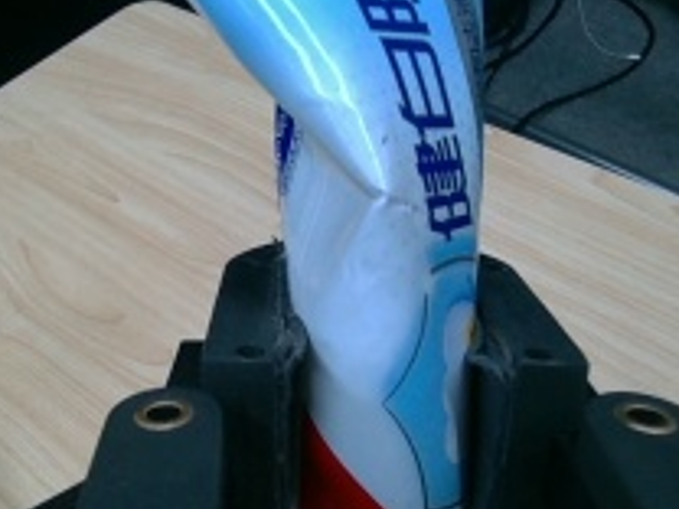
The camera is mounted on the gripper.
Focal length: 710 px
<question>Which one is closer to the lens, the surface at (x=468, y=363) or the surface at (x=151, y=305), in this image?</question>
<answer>surface at (x=468, y=363)</answer>
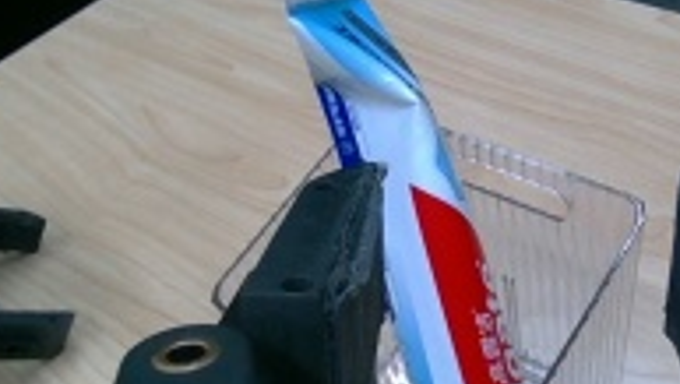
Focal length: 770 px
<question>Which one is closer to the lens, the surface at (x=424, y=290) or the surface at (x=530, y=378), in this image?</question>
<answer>surface at (x=424, y=290)</answer>
